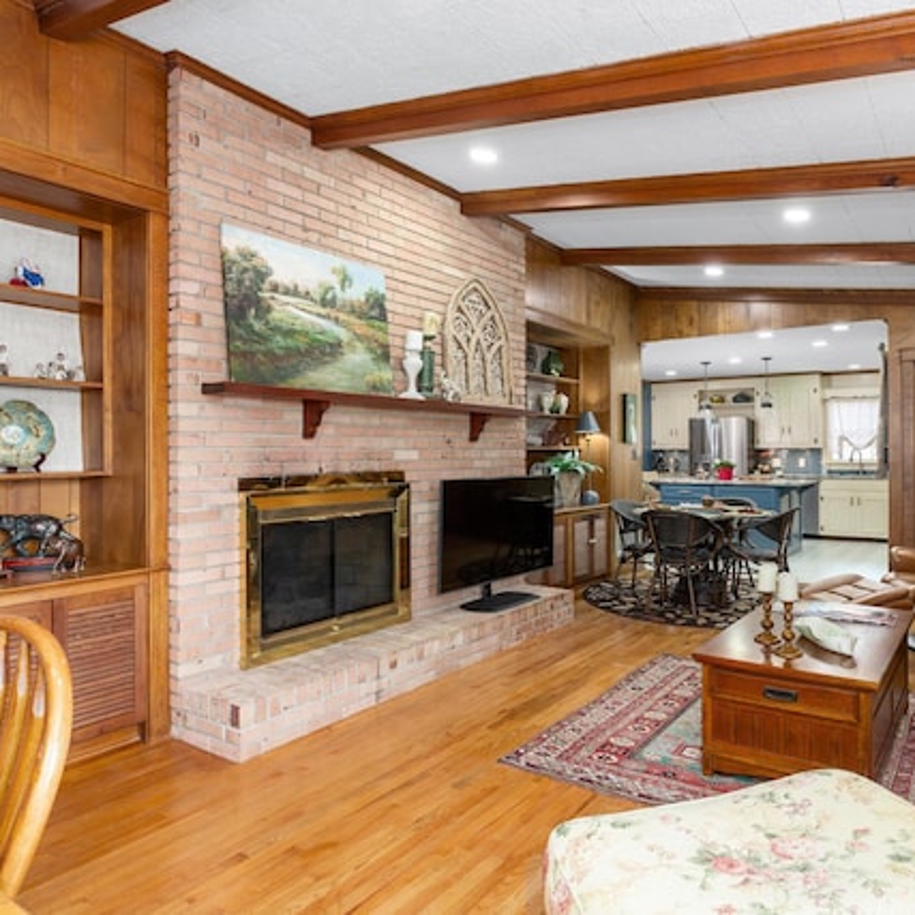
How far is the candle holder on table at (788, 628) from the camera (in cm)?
282.8
